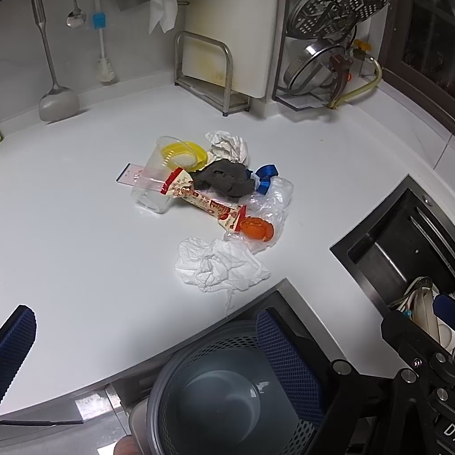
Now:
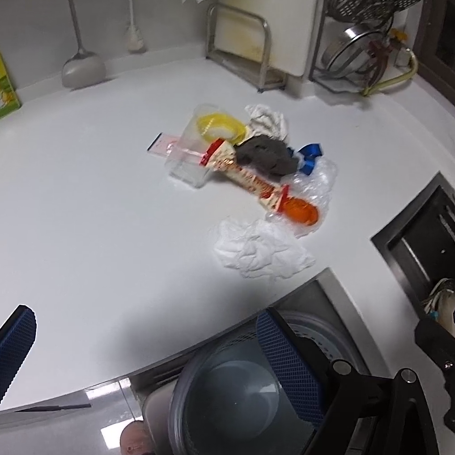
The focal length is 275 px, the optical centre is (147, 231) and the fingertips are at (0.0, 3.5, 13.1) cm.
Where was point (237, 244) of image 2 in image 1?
[195, 263]
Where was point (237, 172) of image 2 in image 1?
[194, 198]
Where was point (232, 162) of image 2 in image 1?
[189, 189]
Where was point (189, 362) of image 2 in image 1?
[161, 371]
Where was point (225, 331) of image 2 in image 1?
[187, 340]
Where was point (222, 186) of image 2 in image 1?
[184, 210]
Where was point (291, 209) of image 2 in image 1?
[247, 227]
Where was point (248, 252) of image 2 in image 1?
[204, 270]
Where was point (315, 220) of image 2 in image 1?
[271, 236]
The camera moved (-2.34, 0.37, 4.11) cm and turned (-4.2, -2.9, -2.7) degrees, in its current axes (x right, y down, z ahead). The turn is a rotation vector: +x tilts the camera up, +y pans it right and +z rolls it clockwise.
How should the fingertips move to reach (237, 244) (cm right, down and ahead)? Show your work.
In image 1: (195, 263)
Lens distortion: too large to triangulate
Depth by eye ≈ 29.5 cm
Right of the camera ≈ 10.1 cm
Down from the camera ≈ 1.4 cm
From the fingertips = (right, down, depth) - fingertips = (10.1, 1.4, 29.5) - (0.0, 3.5, 13.1) = (10.1, -2.1, 16.4) cm
If I closed now, would that point be between the fingertips? no
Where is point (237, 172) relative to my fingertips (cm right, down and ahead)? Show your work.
In image 1: (194, 198)
Lens distortion: too large to triangulate
Depth by eye ≈ 30.8 cm
Right of the camera ≈ 10.7 cm
Down from the camera ≈ -7.0 cm
From the fingertips = (right, down, depth) - fingertips = (10.7, -7.0, 30.8) - (0.0, 3.5, 13.1) = (10.7, -10.5, 17.7) cm
If I closed now, would that point be between the fingertips? no
